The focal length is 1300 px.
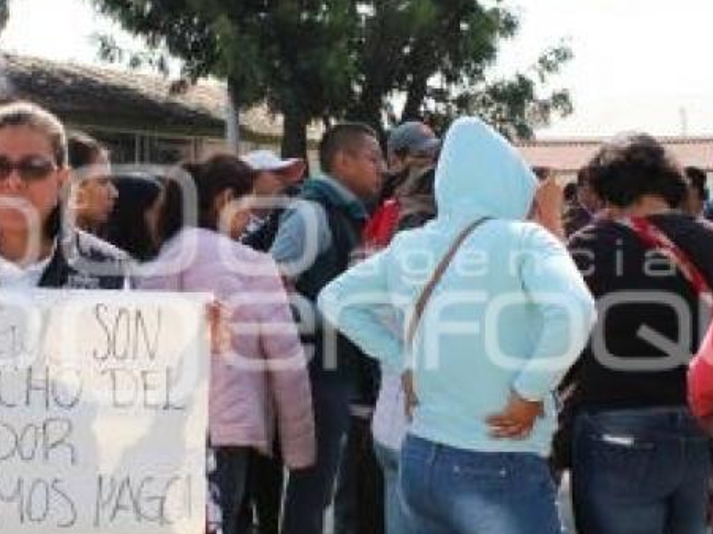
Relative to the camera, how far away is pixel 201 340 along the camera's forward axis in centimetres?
313

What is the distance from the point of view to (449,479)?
11.0 feet

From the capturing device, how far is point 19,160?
3.07m

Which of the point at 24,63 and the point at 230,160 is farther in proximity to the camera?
the point at 24,63

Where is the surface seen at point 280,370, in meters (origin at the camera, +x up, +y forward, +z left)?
(-0.38, 4.73, 0.28)

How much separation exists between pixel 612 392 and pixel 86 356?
1.42 metres

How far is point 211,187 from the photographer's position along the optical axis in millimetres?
4795

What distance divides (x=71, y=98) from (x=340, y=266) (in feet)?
48.1

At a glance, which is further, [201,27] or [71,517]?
[201,27]

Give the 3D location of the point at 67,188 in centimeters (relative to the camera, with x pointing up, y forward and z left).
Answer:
(19, 325, 72)

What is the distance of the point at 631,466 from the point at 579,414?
8.4 inches

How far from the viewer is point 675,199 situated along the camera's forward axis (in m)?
3.65

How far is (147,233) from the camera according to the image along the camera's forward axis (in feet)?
15.4

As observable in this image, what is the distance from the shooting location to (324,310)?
3.75m

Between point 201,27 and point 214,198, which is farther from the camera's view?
point 201,27

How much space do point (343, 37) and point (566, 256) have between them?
12.4 metres

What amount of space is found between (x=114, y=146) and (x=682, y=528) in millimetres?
16621

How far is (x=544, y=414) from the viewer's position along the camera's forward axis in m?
3.37

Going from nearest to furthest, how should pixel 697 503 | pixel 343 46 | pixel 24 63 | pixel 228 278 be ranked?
1. pixel 697 503
2. pixel 228 278
3. pixel 343 46
4. pixel 24 63

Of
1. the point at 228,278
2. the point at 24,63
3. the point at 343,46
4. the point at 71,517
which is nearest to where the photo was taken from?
the point at 71,517

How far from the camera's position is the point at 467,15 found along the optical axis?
54.9ft

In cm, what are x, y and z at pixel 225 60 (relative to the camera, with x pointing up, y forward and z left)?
(245, 1553, 156)

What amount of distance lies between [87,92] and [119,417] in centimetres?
1745
